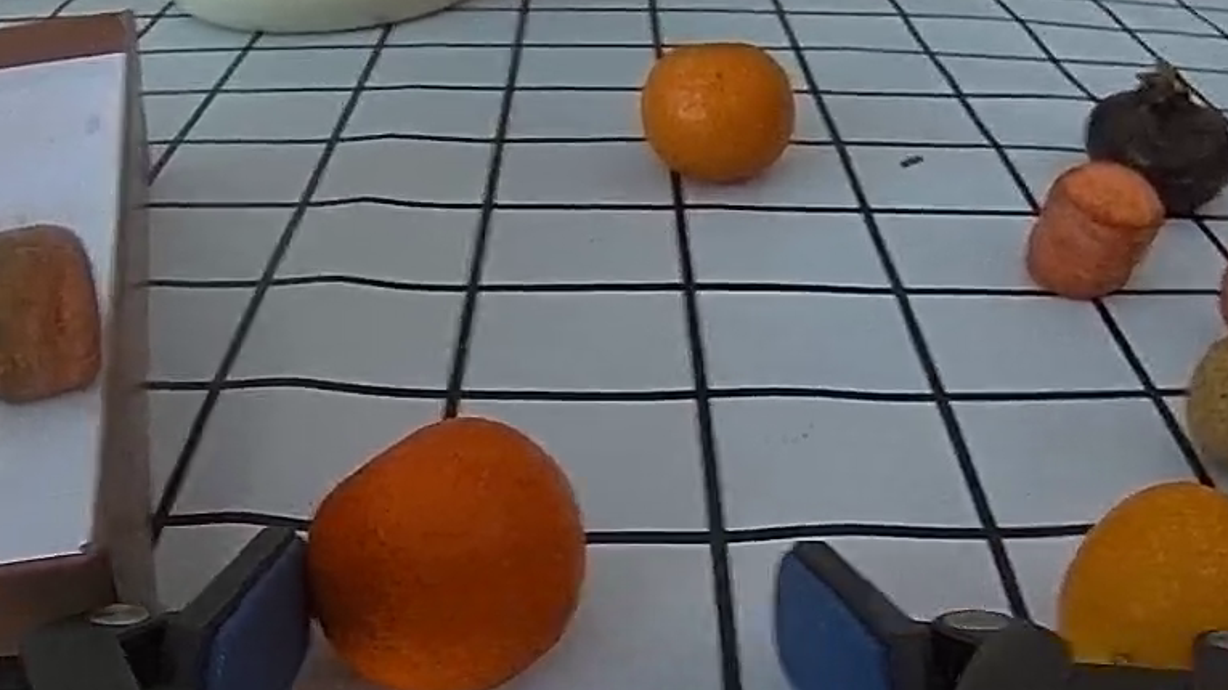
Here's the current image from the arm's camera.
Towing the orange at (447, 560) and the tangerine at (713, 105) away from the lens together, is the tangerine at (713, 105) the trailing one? no
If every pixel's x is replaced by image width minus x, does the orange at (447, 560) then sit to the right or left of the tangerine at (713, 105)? right
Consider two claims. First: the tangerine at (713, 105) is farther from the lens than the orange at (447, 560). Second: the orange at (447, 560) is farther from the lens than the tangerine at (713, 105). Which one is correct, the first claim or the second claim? the first claim
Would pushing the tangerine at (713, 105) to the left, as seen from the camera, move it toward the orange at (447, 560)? yes
